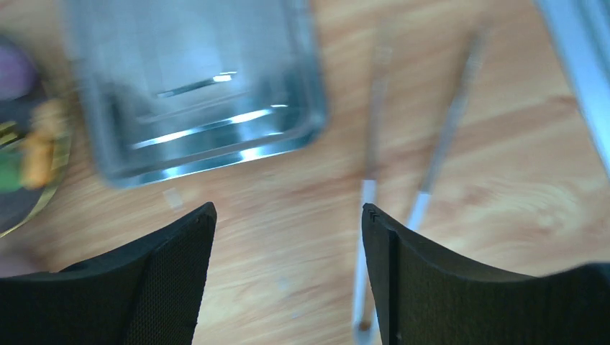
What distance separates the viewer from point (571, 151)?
0.250 meters

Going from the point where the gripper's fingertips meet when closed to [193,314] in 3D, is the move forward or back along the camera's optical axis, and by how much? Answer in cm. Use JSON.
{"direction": "back", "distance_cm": 3.1}

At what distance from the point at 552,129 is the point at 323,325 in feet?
0.866

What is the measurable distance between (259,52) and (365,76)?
10.5 centimetres

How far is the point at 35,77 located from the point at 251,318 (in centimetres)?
36.8

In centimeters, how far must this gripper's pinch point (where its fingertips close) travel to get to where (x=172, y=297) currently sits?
6.6

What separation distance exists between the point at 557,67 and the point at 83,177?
1.567 feet

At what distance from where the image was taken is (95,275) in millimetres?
64

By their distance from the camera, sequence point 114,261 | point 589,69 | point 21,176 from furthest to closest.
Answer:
point 21,176 → point 589,69 → point 114,261

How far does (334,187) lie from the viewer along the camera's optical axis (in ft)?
0.952

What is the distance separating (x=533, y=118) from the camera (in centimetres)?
25.5

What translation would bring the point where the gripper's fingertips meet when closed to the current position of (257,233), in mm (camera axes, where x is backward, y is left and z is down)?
(-158, 38, 42)

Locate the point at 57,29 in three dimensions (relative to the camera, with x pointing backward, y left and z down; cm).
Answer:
(-35.1, 28.0, -16.2)

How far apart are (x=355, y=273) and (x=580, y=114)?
0.752ft

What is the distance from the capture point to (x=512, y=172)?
25.9 cm

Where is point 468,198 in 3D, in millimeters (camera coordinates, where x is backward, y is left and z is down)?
(-266, -144, 24)

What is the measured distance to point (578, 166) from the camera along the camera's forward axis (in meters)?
0.249

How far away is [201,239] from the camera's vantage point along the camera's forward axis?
125mm

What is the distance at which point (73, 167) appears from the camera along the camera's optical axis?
35.1 centimetres

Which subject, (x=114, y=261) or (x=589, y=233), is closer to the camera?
(x=114, y=261)

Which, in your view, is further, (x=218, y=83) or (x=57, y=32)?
(x=57, y=32)

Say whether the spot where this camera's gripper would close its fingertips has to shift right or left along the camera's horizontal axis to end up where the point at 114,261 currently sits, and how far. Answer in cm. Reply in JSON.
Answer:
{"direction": "left", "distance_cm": 4.2}

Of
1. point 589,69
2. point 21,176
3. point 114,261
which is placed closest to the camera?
point 114,261

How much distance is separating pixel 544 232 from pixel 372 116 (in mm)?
173

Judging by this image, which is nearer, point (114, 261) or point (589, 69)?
point (114, 261)

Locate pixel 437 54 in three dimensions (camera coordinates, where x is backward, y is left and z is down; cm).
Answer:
(-26.9, -11.9, -10.2)

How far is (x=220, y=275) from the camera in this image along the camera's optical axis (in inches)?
12.46
